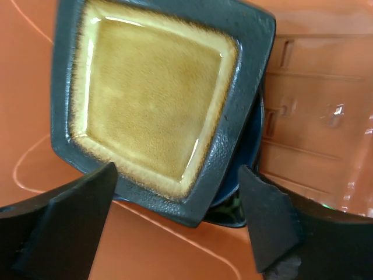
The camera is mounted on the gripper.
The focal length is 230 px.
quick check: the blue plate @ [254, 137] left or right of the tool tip right
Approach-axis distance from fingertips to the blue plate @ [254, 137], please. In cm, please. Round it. 4 cm
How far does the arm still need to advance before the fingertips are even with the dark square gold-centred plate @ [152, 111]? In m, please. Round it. 0.08 m
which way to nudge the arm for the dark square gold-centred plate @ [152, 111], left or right left
